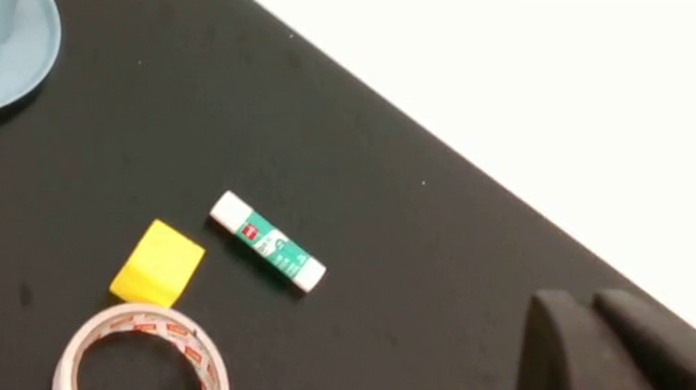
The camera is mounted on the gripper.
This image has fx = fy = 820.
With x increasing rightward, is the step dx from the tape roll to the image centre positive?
yes
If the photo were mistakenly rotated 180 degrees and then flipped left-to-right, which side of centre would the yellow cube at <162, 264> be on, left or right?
left
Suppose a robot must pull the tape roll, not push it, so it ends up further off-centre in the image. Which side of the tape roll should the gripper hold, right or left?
left
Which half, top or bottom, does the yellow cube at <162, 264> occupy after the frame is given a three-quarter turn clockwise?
bottom
